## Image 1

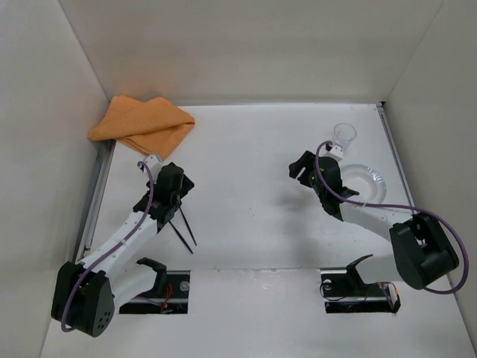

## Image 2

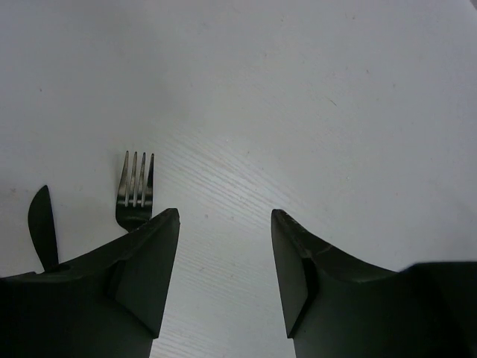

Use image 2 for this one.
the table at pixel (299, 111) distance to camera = 28.3 centimeters
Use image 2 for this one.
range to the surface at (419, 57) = 36.0 centimeters
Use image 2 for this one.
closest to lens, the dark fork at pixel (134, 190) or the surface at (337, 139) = The dark fork at pixel (134, 190)
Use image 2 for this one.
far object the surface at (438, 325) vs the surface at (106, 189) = The surface at (106, 189)
